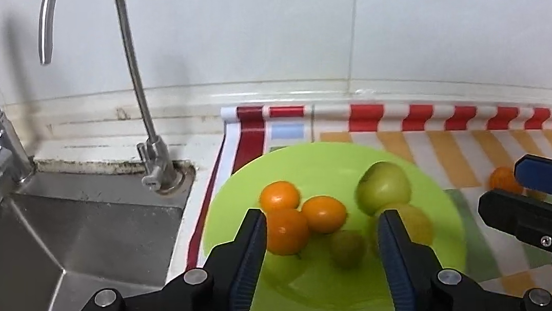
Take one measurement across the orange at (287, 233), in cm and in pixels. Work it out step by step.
Real span ≈ 3.5 cm
Opposite edges: (287, 208), (288, 254)
Apparent span = √((288 - 287)² + (254 - 208)²) = 46 px
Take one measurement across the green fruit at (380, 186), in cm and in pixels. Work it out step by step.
Real span ≈ 4.8 cm
Opposite edges: (355, 195), (407, 177)
Apparent span = √((407 - 355)² + (195 - 177)²) = 55 px
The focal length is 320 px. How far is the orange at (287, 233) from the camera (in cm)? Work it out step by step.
Depth = focal length × real span / apparent span = 320 × 3.5 / 46 = 24.3 cm
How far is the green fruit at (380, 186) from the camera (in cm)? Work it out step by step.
Depth = focal length × real span / apparent span = 320 × 4.8 / 55 = 27.9 cm
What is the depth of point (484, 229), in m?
0.269
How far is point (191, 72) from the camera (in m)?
0.358
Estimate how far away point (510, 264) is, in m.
0.234
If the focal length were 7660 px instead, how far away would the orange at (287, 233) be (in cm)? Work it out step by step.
Depth = focal length × real span / apparent span = 7660 × 3.5 / 46 = 582.8 cm
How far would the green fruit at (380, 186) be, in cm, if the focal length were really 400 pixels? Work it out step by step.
Depth = focal length × real span / apparent span = 400 × 4.8 / 55 = 34.9 cm
